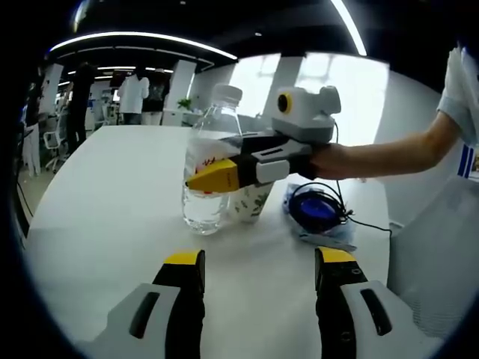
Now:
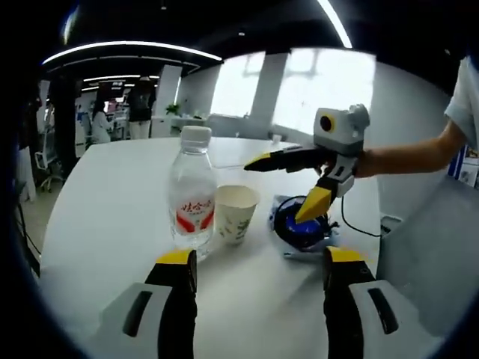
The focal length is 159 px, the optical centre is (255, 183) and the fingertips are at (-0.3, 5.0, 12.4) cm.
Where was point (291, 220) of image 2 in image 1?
[306, 204]
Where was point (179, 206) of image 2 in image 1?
[201, 161]
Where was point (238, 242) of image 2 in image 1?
[252, 220]
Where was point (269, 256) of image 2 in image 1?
[284, 237]
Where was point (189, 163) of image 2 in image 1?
[219, 118]
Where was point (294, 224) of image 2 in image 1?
[309, 209]
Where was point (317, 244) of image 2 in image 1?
[333, 229]
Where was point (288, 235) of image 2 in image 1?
[303, 219]
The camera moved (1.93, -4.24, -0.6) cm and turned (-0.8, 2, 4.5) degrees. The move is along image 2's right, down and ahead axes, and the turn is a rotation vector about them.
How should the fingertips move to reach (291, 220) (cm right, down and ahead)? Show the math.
In image 1: (306, 204)
Lens distortion: small
Corrected for the turn = (306, 204) rotated by (0.8, -2, -4.5) degrees = (301, 198)
Parallax in y = 198 - 220 = -22 px
Pixels from centre = 198 - 183 = 15 px
Depth = (focal length * move down - pixels from centre * move ahead) / parallax = (159 * (-4.24) - 15 * (-0.6)) / (-22) = (-674.16 - (-9)) / (-22) = -665.16 / (-22) = 30.2 cm
Right of the camera: about 7.1 cm
Down from the camera: about 7.2 cm
From the fingertips = (right, down, depth) - fingertips = (7.1, 7.2, 30.2) - (-0.3, 5.0, 12.4) = (7.4, 2.2, 17.8) cm
If I closed now, would that point be between the fingertips? no
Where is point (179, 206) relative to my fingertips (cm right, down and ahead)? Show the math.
In image 1: (201, 161)
Lens distortion: too large to triangulate
Depth: about 15.0 cm
Right of the camera: about -7.9 cm
Down from the camera: about 2.4 cm
From the fingertips = (right, down, depth) - fingertips = (-7.9, 2.4, 15.0) - (-0.3, 5.0, 12.4) = (-7.6, -2.6, 2.6) cm
If I closed now, would that point be between the fingertips? no
